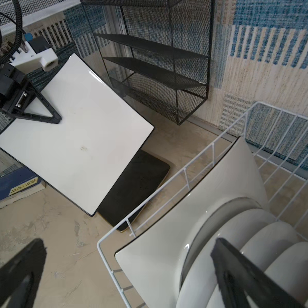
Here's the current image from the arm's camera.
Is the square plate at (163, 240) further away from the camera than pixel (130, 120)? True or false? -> false
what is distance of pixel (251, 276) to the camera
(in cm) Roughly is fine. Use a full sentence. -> From the viewpoint of this photo, pixel (251, 276) is 7 centimetres away.
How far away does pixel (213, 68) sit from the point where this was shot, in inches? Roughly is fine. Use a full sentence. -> Pixel (213, 68) lies at roughly 19 inches from the camera.
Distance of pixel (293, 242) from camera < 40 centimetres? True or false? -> true
